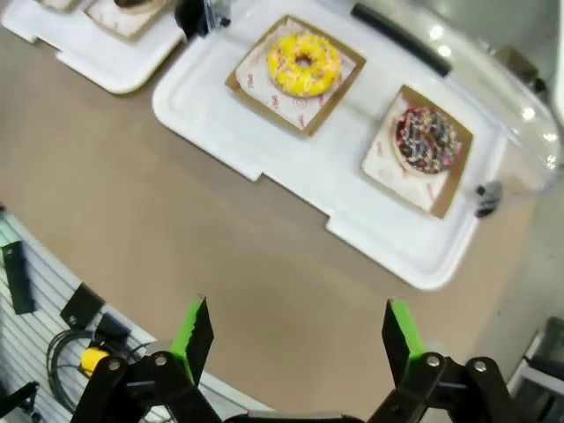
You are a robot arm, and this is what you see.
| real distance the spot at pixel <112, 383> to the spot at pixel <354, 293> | 35.4 centimetres |
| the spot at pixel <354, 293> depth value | 39.8 centimetres |
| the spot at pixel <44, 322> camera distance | 50.1 centimetres |
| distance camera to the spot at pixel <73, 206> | 38.0 centimetres |
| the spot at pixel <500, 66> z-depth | 24.4 centimetres |
